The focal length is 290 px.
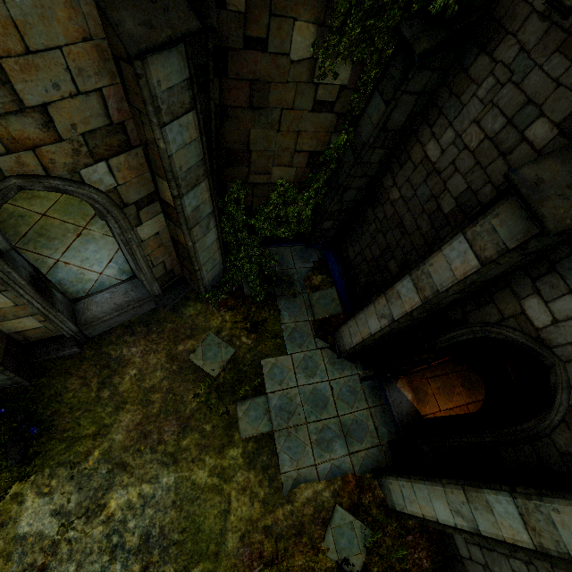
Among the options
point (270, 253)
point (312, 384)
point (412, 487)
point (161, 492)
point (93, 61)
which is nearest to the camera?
point (93, 61)

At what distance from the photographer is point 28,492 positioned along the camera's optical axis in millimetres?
5062

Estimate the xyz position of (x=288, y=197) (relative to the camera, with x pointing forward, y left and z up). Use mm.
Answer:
(7207, -56, 2218)

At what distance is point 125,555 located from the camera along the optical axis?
4.97 meters

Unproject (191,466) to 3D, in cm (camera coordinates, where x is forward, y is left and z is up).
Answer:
(584, 193, -368)

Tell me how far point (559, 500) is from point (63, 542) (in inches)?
286

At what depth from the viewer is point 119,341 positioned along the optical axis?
684cm

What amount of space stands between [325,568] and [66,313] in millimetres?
6973

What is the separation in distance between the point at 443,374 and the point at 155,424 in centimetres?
715

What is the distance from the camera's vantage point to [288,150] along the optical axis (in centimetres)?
641

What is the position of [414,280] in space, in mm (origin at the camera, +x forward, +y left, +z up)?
(4859, -2179, 99)

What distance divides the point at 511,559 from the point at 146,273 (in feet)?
26.5

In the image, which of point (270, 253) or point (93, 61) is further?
point (270, 253)

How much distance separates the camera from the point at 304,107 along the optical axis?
225 inches

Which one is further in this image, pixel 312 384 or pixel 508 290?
pixel 312 384

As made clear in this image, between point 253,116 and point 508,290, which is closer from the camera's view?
point 508,290

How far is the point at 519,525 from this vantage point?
351 cm

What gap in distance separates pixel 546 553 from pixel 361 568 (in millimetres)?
3191

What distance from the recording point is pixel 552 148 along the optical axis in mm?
3557

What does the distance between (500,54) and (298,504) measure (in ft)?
27.1

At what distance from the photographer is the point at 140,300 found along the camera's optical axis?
22.6ft

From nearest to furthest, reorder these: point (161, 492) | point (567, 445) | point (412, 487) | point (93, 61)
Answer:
1. point (93, 61)
2. point (567, 445)
3. point (412, 487)
4. point (161, 492)

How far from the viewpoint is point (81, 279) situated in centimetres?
712
